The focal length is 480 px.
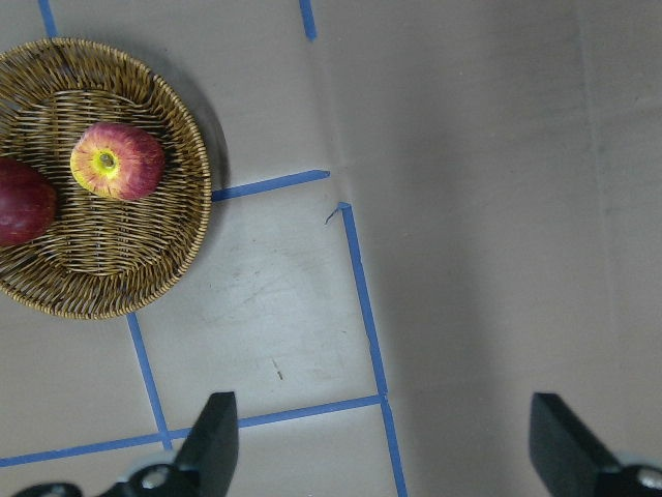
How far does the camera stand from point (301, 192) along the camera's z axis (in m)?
0.47

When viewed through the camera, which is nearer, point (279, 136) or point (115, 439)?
point (279, 136)

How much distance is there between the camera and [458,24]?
429 millimetres

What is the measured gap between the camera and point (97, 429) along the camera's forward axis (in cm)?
52.3

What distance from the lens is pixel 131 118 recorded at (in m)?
0.46

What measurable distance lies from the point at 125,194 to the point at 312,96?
18.7 cm

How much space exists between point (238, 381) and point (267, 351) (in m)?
0.05

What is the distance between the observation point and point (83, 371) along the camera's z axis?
0.51 meters

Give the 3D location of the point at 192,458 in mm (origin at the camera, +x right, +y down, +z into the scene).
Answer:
(-33, 48, 109)

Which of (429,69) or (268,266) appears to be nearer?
(429,69)

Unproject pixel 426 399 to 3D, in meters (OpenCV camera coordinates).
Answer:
(0.090, 0.157, 0.502)

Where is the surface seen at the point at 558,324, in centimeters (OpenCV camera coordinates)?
(21.8, 7.6, 48.2)

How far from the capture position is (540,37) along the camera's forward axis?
0.43 m

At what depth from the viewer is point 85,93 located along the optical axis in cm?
44.8

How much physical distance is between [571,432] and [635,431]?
485 millimetres

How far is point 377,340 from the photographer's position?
1.614ft

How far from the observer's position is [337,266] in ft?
1.57

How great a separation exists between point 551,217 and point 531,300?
0.275 feet

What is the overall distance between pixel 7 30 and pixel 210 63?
19.2 centimetres
